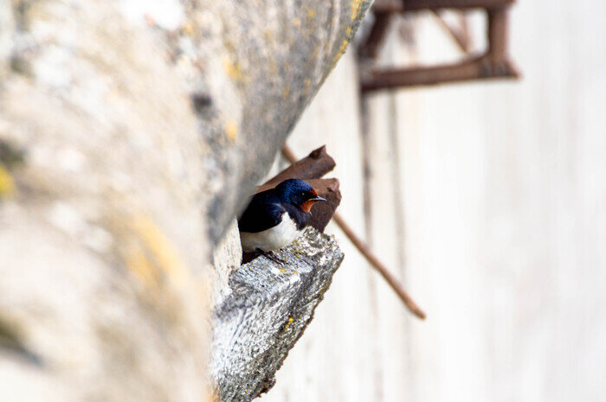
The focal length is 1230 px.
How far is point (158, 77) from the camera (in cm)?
49.3
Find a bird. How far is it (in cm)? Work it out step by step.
Position in the image: (277, 216)
Opposite edges: (242, 247), (311, 186)
Size in pixels = √((311 − 242)² + (247 − 186)²) = 92 px
Actual size ≈ 5.8 cm
Depth = focal length × actual size ÷ size in pixels = 1230 × 5.8 ÷ 92 = 77.5 cm
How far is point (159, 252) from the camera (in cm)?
46.7
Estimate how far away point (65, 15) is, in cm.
47.9
